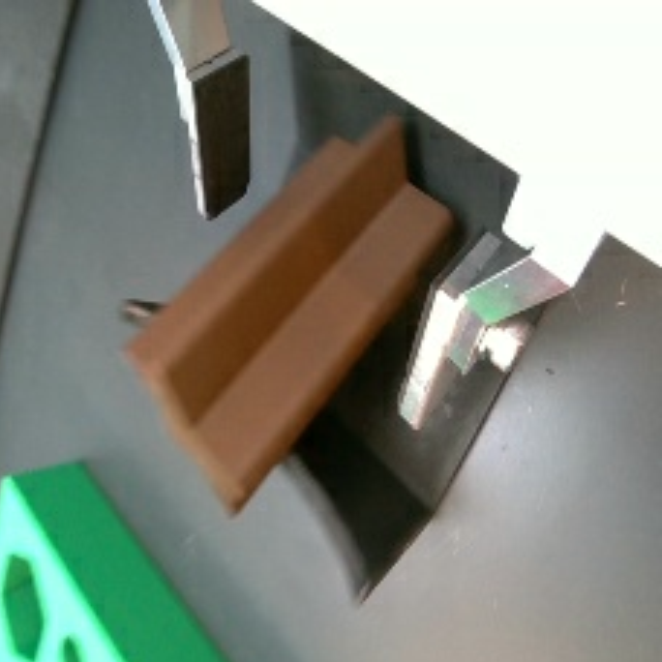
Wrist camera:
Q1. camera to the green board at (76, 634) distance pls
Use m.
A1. 0.242 meters

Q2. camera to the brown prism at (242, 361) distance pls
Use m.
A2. 0.130 meters

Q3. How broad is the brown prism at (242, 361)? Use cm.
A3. 5.3 centimeters

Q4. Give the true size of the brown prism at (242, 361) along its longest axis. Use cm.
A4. 10.2 centimeters

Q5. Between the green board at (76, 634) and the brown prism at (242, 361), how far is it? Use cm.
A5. 18.4 centimeters

